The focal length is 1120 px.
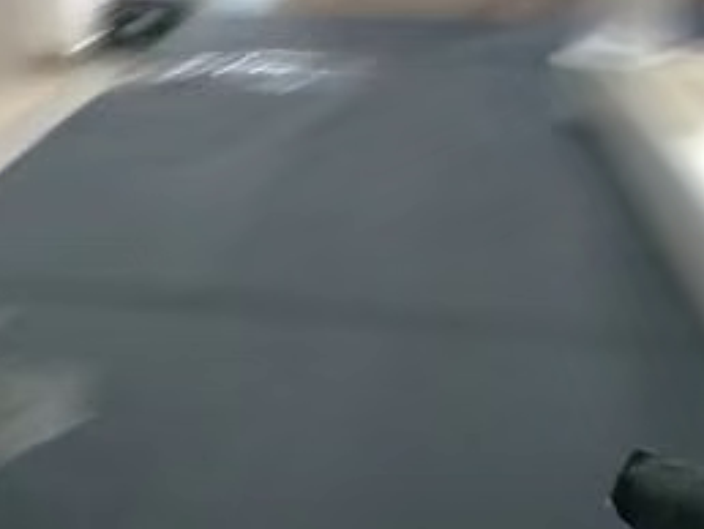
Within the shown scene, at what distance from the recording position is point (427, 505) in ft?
1.044

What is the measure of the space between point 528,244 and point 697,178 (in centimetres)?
7.6

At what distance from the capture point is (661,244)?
49.4 centimetres

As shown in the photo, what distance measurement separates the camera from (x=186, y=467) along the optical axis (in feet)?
1.092

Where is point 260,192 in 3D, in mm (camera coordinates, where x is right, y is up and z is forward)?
(-47, 35, 559)

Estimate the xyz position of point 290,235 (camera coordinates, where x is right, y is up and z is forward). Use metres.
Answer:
(-0.029, 0.012, 0.506)

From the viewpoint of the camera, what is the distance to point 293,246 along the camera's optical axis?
1.628ft

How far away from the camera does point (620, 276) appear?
46.5 centimetres

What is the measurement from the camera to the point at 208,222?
52.4 cm

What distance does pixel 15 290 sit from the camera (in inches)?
17.75

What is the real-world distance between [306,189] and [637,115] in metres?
0.173

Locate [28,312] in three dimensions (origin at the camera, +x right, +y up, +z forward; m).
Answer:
(-0.129, -0.019, 0.431)

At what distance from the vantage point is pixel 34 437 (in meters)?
0.345

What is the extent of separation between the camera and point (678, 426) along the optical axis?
1.183ft
